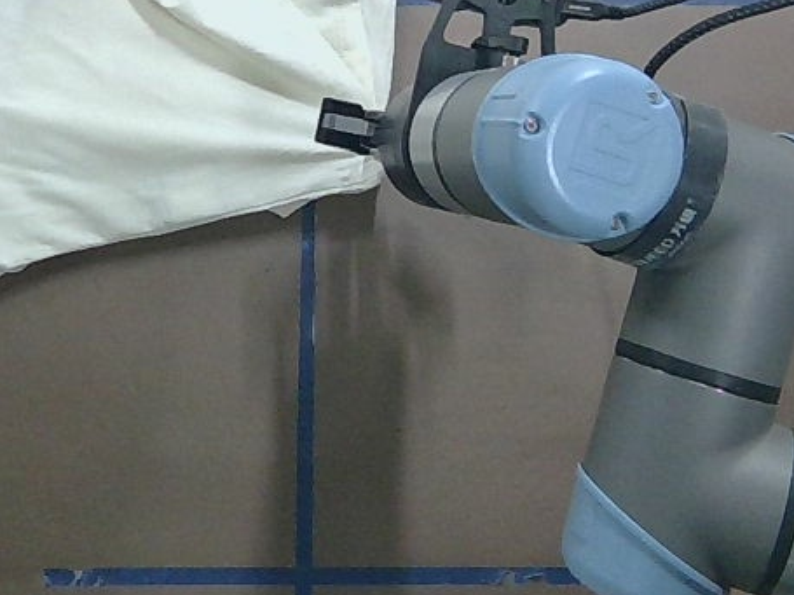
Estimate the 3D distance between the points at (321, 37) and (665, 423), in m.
0.420
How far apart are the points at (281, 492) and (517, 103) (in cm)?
37.3
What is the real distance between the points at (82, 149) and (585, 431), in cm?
38.2
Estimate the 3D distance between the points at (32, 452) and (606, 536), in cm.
40.2
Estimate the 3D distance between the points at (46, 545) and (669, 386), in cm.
42.3
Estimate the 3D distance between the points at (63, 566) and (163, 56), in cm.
34.3
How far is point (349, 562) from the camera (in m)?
0.761
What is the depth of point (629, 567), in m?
0.530
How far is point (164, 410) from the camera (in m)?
0.792
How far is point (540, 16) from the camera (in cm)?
65.1
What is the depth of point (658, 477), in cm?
53.0
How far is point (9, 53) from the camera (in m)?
0.859
